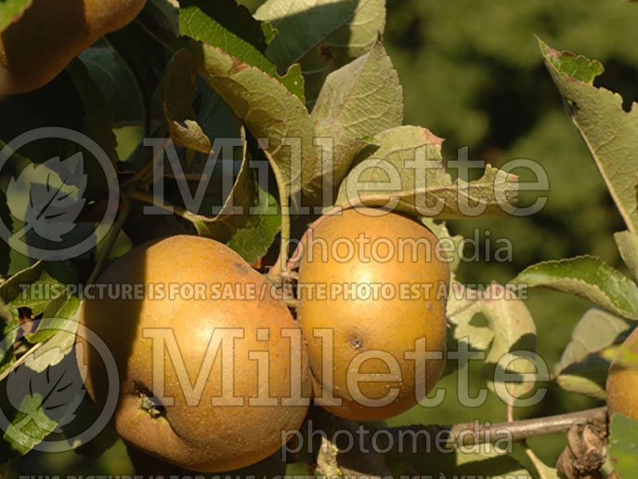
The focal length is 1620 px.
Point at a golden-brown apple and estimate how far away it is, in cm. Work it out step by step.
Pixel: (196, 354)
Edge pixels: (118, 259), (275, 451)
Size in the image = √((275 − 118)² + (451 − 259)²) = 248 px
Actual size ≈ 7.6 cm
Depth = focal length × actual size ÷ size in the image = 1620 × 7.6 ÷ 248 = 49.6 cm
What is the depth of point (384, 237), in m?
0.50
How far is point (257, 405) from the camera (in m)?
0.50
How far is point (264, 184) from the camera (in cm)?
52.7
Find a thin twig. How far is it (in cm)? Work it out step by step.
Pixel: (499, 430)
Edge pixels: (396, 436), (605, 419)
Size in the image = √((605 − 396)² + (436 − 419)²) = 210 px
Actual size ≈ 7.3 cm
Depth = focal length × actual size ÷ size in the image = 1620 × 7.3 ÷ 210 = 56.3 cm
